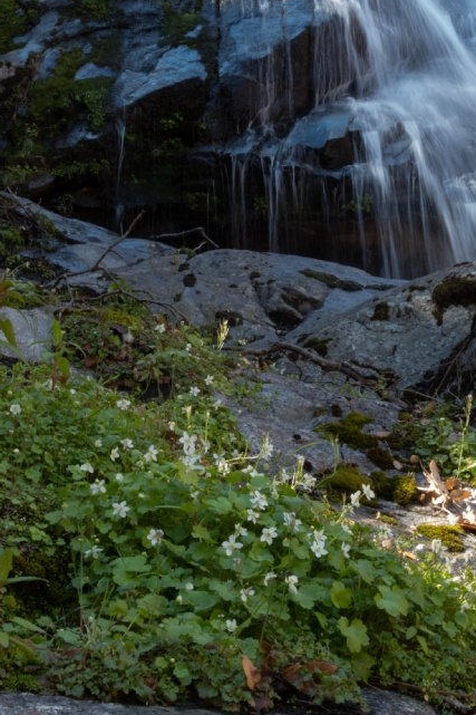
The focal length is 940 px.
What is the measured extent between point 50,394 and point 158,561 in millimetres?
1354

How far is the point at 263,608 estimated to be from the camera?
265 cm

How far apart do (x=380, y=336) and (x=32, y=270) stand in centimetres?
302

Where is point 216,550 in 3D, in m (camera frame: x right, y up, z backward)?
(-0.06, -0.55, -2.82)

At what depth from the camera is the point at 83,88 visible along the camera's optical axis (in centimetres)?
1040

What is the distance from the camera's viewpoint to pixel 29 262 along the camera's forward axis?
314 inches

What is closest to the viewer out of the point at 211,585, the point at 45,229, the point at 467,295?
the point at 211,585

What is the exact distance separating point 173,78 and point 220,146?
95cm

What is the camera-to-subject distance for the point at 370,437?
5.12m

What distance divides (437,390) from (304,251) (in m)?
4.16

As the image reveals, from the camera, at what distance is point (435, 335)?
6.71 meters

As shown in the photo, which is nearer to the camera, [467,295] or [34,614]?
[34,614]

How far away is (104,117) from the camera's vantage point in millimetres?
10260

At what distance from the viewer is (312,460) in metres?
4.85

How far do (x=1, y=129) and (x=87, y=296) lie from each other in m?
4.21

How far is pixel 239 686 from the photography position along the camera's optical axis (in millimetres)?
2478

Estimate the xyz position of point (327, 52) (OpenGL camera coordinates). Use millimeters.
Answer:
(1055, 3632, -10942)

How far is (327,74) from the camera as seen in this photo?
10919 millimetres

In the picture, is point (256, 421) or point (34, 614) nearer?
point (34, 614)

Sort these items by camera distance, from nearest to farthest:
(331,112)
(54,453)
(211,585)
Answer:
(211,585) < (54,453) < (331,112)

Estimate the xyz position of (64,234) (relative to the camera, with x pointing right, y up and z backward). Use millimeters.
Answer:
(-1624, 1155, -8927)

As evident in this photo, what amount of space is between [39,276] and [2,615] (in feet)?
18.2

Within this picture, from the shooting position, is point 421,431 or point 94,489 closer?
point 94,489
